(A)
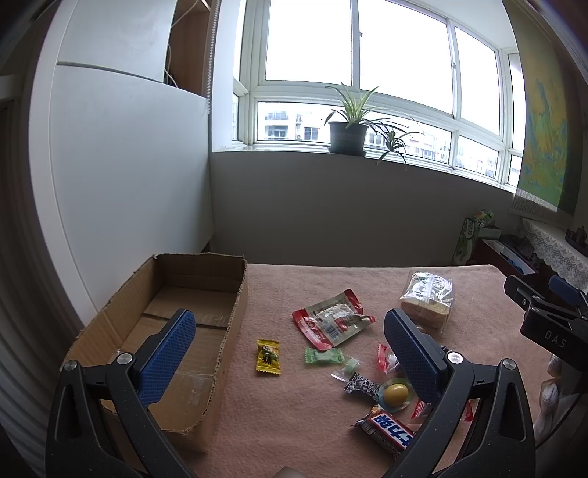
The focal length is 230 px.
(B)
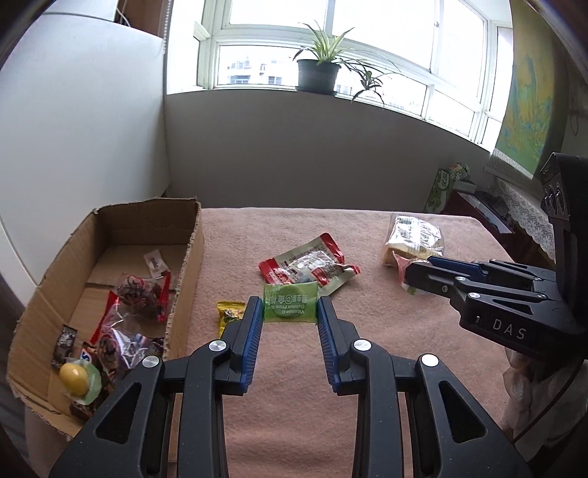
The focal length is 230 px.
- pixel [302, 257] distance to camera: 0.273 m
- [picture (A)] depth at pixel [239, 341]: 0.262 m
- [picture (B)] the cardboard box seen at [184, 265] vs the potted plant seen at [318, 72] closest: the cardboard box
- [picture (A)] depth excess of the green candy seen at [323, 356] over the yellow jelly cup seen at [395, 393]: 0.068 m
